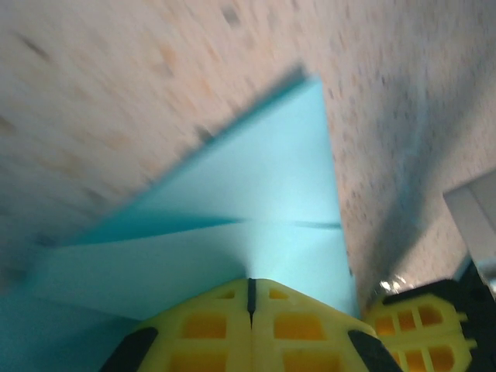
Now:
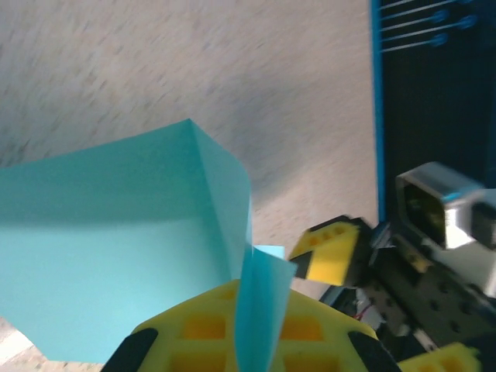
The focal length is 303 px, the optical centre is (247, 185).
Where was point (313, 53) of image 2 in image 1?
out of view
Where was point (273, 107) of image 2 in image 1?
out of view
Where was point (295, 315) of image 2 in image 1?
on the gripper
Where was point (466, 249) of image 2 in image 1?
out of view
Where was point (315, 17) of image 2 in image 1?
out of view
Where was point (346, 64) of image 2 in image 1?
out of view
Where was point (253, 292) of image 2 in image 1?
on the gripper
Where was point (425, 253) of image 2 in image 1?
out of view
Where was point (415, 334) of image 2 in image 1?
out of view
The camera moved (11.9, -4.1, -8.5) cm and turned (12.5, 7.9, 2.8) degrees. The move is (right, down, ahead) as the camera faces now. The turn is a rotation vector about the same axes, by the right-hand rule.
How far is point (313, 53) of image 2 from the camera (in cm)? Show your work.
Same point in image 1: out of view, so can't triangulate
Depth by eye ≈ 38.0 cm
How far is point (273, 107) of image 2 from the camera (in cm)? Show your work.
Same point in image 1: out of view, so can't triangulate
Depth by eye ≈ 32.9 cm
